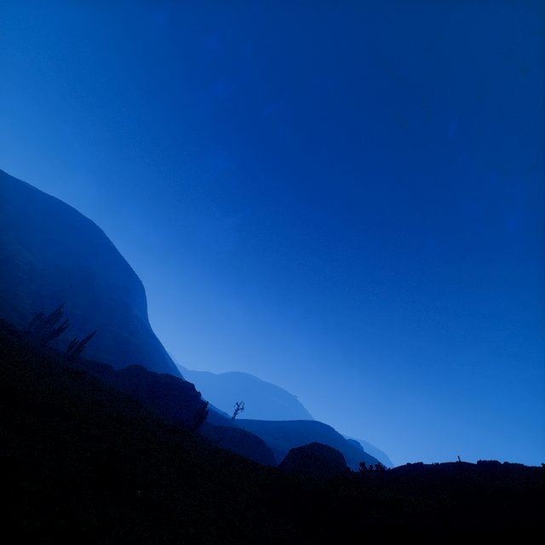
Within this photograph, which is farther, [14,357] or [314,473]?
[314,473]

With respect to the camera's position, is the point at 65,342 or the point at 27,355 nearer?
the point at 27,355

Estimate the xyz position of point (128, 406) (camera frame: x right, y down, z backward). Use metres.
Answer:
(-8.41, 7.82, -15.88)

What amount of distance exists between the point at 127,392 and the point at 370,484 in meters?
31.7

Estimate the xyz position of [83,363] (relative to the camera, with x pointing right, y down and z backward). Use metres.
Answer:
(-24.46, 11.76, -35.34)

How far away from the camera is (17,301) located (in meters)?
56.4

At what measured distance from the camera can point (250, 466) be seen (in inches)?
443

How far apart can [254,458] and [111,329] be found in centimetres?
5083

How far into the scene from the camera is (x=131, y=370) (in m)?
41.0

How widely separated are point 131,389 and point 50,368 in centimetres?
2619

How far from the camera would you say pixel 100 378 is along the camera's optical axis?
2984cm

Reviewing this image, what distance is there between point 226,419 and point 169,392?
4228 cm

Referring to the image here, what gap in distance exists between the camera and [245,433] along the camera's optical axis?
46.6 m

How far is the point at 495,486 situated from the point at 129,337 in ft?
270

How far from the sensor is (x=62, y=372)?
1503 cm

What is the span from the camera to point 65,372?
1483 cm

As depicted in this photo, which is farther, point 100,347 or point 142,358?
point 142,358

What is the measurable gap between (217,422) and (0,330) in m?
63.1

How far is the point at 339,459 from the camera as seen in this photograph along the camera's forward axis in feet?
82.4

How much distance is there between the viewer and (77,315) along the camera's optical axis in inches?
2648

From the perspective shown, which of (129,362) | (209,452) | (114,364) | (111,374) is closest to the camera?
(209,452)

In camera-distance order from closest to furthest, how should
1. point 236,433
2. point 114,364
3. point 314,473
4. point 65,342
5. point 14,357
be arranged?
1. point 14,357
2. point 314,473
3. point 236,433
4. point 65,342
5. point 114,364

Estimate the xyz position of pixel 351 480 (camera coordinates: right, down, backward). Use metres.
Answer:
(2.92, 7.72, -10.11)
